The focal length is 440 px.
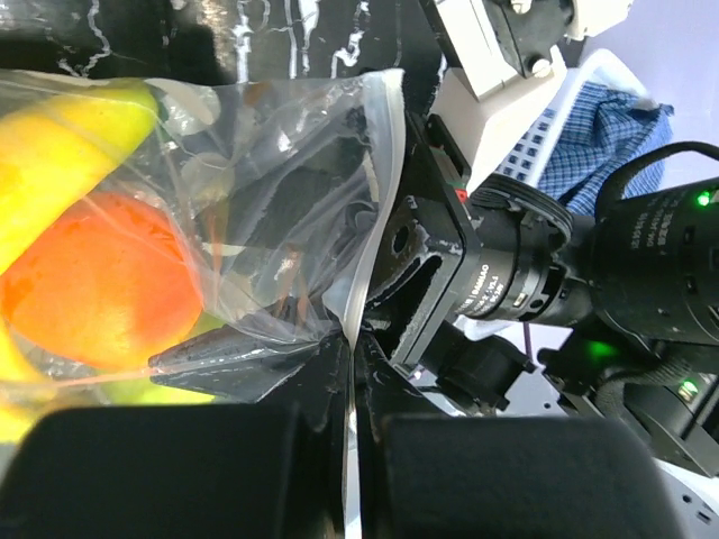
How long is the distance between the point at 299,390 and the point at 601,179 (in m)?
0.398

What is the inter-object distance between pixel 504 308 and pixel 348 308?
0.087 metres

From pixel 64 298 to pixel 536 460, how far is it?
20.3 centimetres

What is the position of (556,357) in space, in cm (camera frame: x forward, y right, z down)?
(22.5, 10.1, 4.3)

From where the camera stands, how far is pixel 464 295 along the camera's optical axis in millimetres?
176

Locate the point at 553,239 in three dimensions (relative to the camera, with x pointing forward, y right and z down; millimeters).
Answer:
(181, 80, -14)

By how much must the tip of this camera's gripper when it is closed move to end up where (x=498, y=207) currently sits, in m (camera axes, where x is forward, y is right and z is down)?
(0.026, 0.057, -0.046)

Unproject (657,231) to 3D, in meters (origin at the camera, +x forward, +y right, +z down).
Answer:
(0.147, 0.101, -0.014)

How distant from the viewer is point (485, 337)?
48.1 cm

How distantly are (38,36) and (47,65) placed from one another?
0.036 ft

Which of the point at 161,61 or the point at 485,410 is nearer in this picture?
the point at 161,61

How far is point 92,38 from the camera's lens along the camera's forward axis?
7.61 inches

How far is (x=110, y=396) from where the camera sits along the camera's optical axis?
0.185 meters

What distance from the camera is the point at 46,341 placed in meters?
0.179

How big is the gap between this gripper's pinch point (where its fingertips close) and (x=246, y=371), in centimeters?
4.3

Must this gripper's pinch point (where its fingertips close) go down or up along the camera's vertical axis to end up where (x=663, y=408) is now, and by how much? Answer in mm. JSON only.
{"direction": "down", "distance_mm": 43}

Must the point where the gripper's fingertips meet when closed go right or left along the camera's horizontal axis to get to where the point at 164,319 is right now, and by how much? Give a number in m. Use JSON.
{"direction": "left", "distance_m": 0.084}

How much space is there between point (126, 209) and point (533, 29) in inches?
6.80

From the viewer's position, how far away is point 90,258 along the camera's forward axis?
0.186m

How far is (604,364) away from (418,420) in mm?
198

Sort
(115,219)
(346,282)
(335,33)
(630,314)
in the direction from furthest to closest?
1. (335,33)
2. (115,219)
3. (630,314)
4. (346,282)

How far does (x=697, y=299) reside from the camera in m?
0.134

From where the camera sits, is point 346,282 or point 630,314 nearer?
point 346,282

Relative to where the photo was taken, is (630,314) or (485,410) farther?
(485,410)

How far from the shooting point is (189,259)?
19.5 cm

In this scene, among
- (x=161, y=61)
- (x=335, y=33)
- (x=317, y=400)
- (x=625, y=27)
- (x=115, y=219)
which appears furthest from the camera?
(x=625, y=27)

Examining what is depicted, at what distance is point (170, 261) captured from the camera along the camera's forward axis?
195mm
